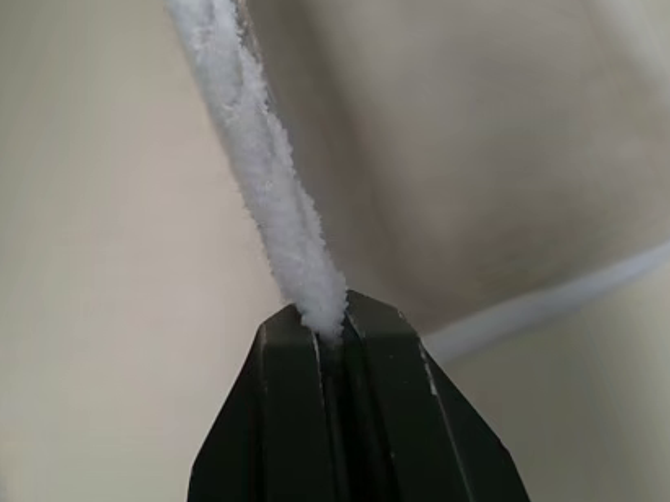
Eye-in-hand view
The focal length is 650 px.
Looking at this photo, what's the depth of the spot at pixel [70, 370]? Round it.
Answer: ~16 cm.
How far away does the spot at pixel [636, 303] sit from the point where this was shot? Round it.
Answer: ~21 cm.
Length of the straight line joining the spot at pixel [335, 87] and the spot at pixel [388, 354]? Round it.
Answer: ~14 cm.
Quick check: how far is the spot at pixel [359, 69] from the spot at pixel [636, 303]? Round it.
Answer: ~11 cm.
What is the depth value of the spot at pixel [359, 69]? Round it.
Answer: ~20 cm.
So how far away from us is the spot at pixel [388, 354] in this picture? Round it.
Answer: ~7 cm.
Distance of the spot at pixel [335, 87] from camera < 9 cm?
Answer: Nope.
